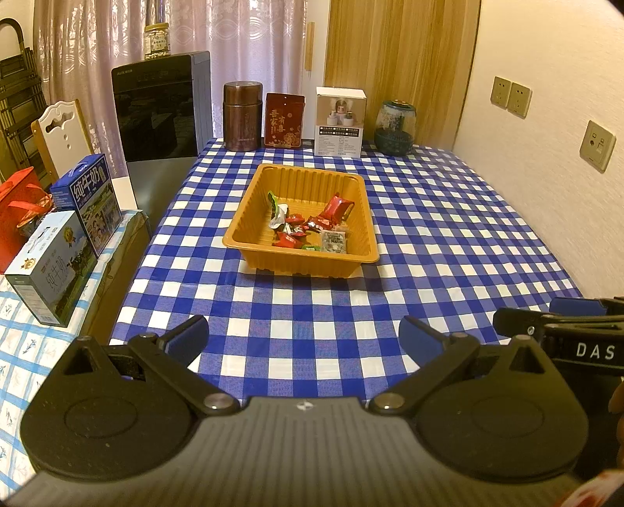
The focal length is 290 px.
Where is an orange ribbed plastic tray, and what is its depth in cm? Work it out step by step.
Location: (254, 230)
Endpoints: (234, 215), (374, 230)
Span in the image = sqrt((374 - 234)^2 + (230 - 215)^2) = 141 px
Actual span ≈ 21.5 cm
Distance from the camera = focal length * actual span / span in the image = 290 * 21.5 / 141 = 44.2 cm
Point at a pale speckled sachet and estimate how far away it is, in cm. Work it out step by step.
Location: (333, 242)
Endpoints: (320, 242), (346, 242)
Span in the image = 346 - 320 = 26 px
Actual span ≈ 4.2 cm
Distance from the camera = focal length * actual span / span in the image = 290 * 4.2 / 26 = 46.8 cm
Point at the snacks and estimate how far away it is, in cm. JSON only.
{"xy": [307, 228], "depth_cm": 52.2}
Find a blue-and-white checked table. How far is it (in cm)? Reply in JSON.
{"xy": [448, 233], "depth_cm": 54.9}
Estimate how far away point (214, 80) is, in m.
1.453
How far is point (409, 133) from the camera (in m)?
0.785
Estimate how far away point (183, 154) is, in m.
0.962
